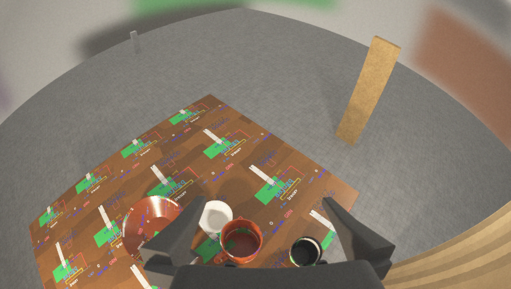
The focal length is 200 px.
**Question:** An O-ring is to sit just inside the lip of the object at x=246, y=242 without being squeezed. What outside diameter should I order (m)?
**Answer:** About 0.077 metres

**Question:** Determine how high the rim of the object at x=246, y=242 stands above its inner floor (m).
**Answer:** About 0.091 metres

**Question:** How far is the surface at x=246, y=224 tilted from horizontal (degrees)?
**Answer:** About 89 degrees

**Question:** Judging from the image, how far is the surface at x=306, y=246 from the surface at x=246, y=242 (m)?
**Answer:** About 0.141 metres

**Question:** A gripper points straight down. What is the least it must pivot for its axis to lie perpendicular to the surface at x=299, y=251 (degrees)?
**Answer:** About 0 degrees

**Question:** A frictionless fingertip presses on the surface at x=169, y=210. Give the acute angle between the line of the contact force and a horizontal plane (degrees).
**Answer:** About 49 degrees

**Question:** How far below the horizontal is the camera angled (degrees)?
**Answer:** About 49 degrees

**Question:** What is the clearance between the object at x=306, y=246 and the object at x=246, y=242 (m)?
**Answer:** About 0.062 metres

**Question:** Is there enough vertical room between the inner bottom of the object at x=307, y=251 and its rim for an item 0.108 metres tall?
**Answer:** Nope

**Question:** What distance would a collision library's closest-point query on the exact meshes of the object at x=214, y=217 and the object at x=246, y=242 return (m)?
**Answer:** About 0.008 metres

